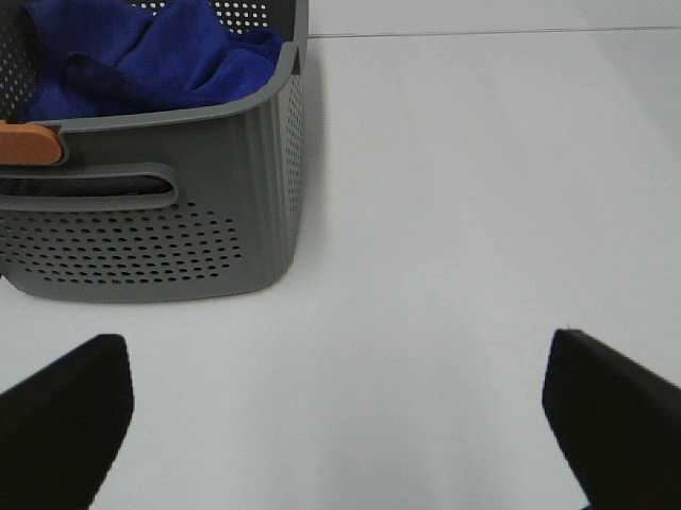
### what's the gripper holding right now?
nothing, there's just empty white surface between its fingers.

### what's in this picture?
a grey plastic basket with dark blue fabric inside sits on a plain white surface, with two dark gripper fingers poking in at the bottom corners.

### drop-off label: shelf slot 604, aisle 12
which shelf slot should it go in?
it should go in shelf slot 604.

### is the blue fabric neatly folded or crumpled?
it looks crumpled.

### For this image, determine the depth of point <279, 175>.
The distance between the lens and point <279, 175> is 354 mm.

